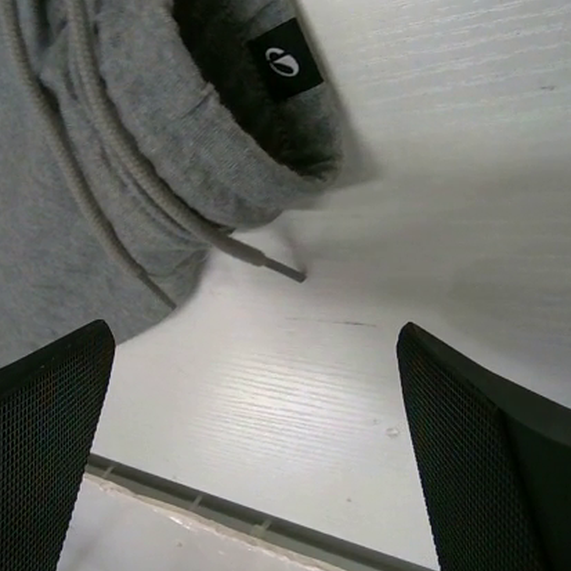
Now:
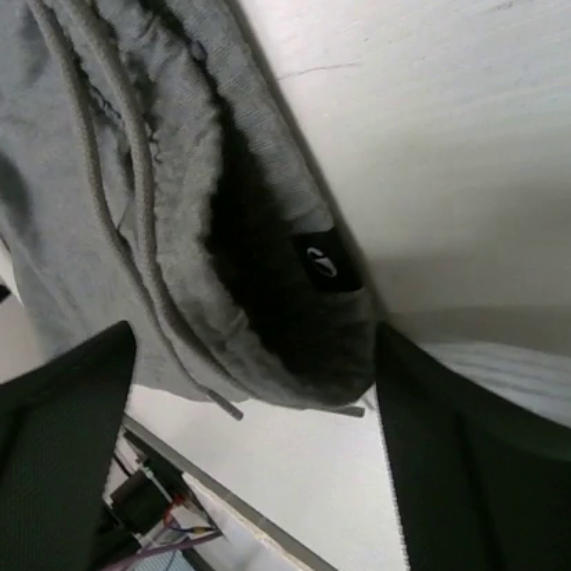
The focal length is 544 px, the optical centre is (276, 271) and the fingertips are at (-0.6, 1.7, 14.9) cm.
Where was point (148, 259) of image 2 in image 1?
[89, 76]
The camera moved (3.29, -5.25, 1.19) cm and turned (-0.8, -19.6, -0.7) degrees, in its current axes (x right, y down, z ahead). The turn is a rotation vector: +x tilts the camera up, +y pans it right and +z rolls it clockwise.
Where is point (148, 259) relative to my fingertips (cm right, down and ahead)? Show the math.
In image 1: (89, 76)
Lens distortion: small
With the camera's turn undone = (89, 76) rotated by (0.8, 19.6, 0.7) degrees = (284, 77)
Shift in y = 77 - 259 = -182 px
Pixels from centre = 77 - 271 = -194 px
Depth = (focal length * move down - pixels from centre * move ahead) / shift = (544 * (-5.25) - (-194) * 1.19) / (-182) = (-2856 - (-230.86)) / (-182) = -2625.14 / (-182) = 14.4 cm
Right of the camera = (x - centre x) * depth / focal length = (148 - 276) * 14.4 / 544 = -3.4 cm
Down from the camera = (y - centre y) * depth / focal length = (259 - 271) * 14.4 / 544 = -0.3 cm
Offset = (right, down, depth) - fingertips = (-3.4, -0.3, 14.4) - (-0.6, 1.7, 14.9) = (-2.8, -2.0, -0.5) cm
Between the fingers? maybe
